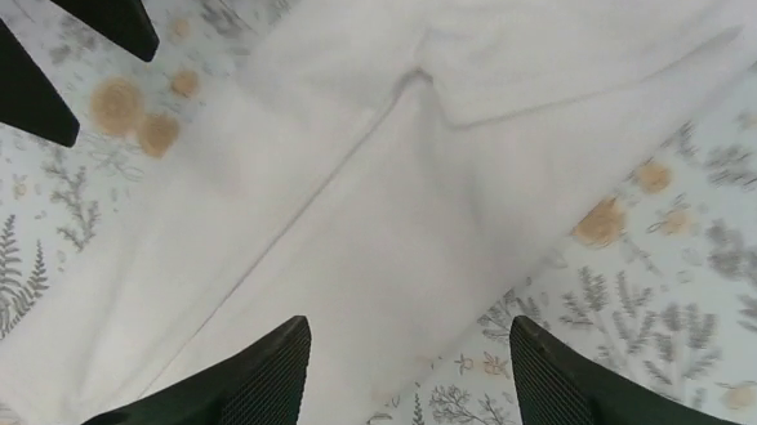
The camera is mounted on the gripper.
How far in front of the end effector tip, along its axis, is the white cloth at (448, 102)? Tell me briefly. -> Approximately 17.8 cm.
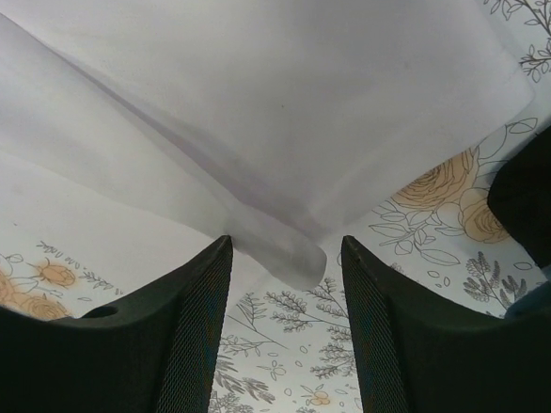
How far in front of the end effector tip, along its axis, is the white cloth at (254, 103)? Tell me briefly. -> Approximately 4.2 cm.
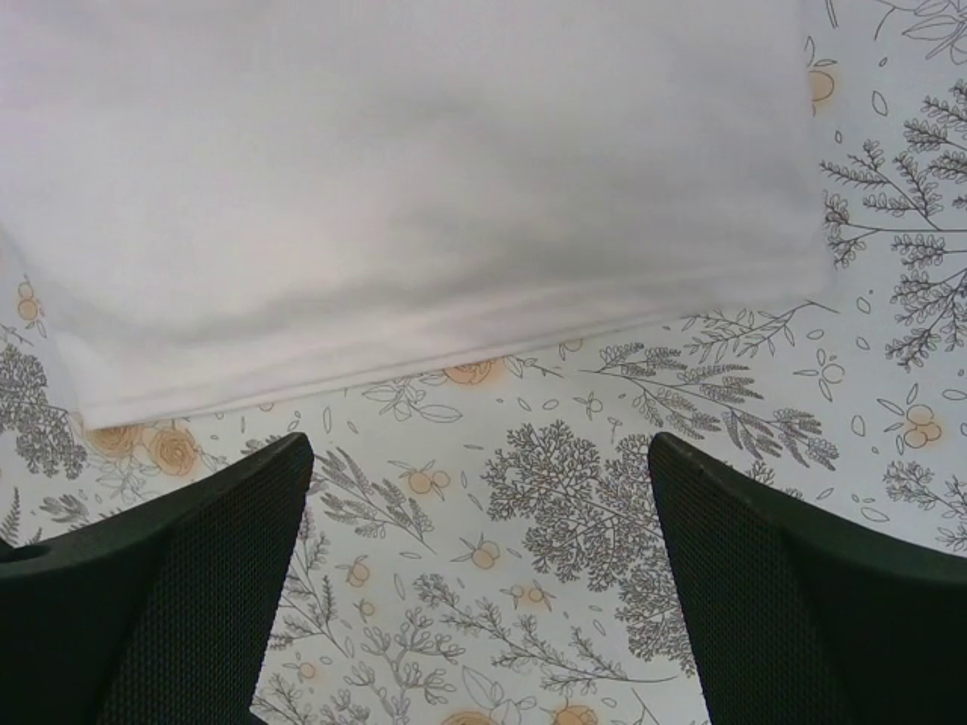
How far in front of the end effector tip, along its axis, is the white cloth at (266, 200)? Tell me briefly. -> Approximately 16.3 cm.
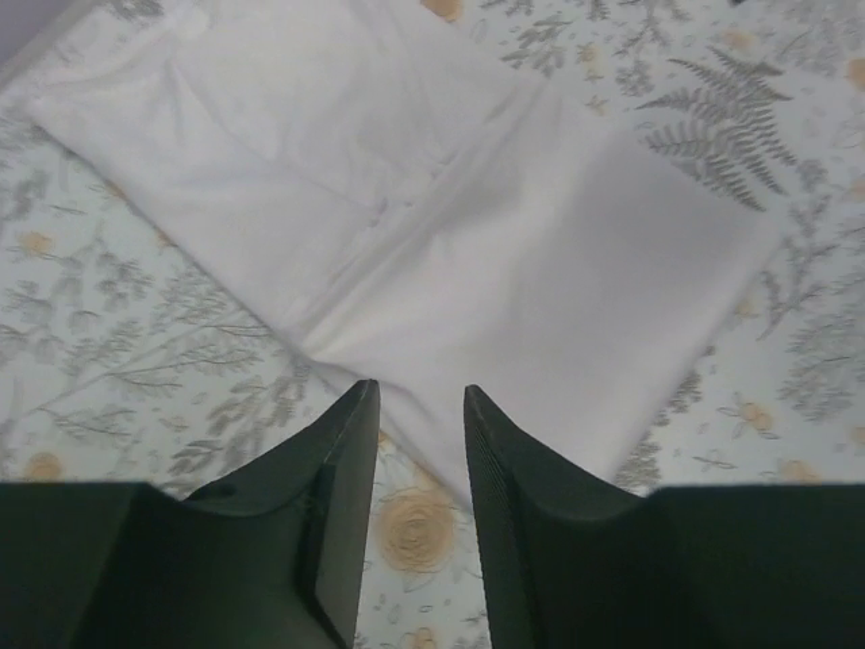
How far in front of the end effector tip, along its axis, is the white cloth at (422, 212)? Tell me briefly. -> Approximately 16.5 cm.
